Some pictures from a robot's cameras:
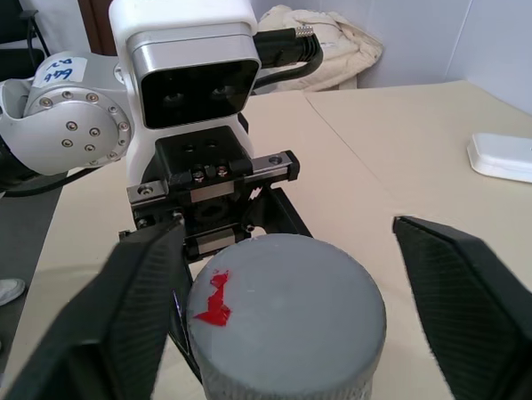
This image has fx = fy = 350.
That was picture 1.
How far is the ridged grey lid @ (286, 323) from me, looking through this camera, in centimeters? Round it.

about 8cm

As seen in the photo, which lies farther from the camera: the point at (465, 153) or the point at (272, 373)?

the point at (465, 153)

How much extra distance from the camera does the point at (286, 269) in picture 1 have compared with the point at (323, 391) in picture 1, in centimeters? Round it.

about 2cm

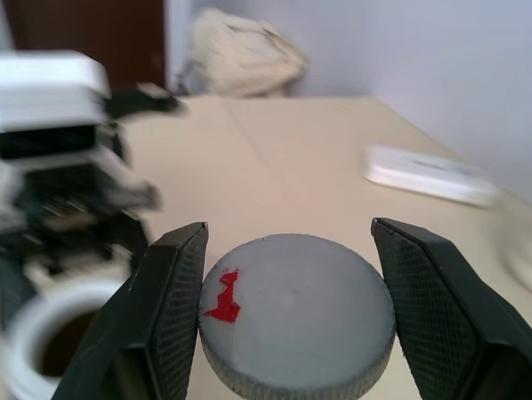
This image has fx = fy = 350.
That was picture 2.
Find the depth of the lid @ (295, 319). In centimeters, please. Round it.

about 8cm

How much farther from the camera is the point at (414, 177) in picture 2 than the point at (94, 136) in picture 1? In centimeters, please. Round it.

32cm

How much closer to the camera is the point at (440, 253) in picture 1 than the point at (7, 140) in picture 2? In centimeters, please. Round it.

5cm

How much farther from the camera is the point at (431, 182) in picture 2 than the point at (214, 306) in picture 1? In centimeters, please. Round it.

44cm

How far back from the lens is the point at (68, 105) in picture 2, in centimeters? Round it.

about 14cm

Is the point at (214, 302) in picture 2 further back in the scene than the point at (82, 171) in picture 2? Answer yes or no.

no

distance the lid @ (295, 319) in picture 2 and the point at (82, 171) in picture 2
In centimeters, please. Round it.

about 13cm

